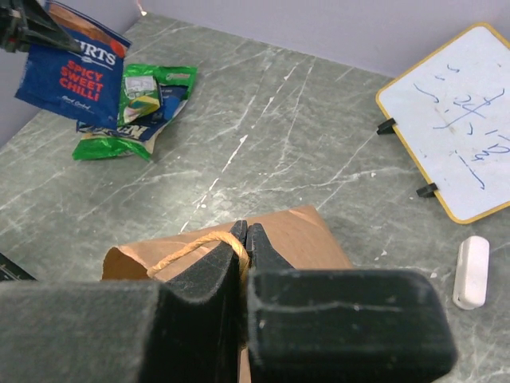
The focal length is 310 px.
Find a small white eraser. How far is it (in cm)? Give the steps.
Pixel: (472, 274)
Opposite edges: (468, 308), (476, 236)
Size in the image = √((476 − 468)² + (308 − 236)²) = 72 px
Real size ≈ 10.5 cm
Depth = focal length × real size ÷ size in the image = 310 × 10.5 ÷ 72 = 45.2 cm
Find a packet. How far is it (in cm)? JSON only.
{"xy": [75, 85], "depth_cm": 47.6}
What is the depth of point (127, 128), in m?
0.61
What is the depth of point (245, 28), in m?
0.79
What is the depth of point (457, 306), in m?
0.45
